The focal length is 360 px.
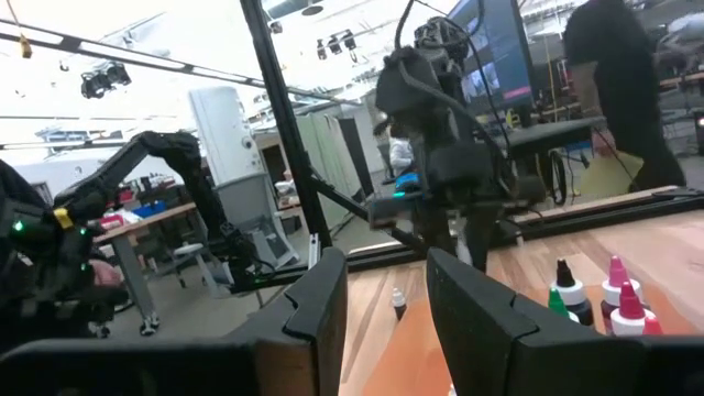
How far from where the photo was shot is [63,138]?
406.8cm

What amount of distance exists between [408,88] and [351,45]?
472.4cm

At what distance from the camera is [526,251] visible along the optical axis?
2.210 feet

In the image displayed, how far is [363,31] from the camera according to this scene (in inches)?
181.21

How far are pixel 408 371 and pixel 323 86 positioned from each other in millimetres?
4742

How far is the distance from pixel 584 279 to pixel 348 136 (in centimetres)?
462.6

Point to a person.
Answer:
[616,89]

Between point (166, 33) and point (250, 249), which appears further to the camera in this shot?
point (166, 33)

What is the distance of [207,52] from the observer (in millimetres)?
4140

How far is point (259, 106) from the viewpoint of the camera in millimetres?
4695

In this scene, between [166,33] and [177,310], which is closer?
[177,310]

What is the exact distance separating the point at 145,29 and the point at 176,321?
299.5 centimetres

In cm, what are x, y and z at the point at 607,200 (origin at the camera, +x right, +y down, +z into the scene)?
(55.5, 0.2, 77.0)

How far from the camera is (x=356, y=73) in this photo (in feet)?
15.596

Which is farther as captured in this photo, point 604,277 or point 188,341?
point 604,277

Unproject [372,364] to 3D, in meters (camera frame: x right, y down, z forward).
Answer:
(0.025, 0.211, 0.455)

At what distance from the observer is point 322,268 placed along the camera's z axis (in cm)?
9.0

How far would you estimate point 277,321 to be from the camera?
0.063 meters
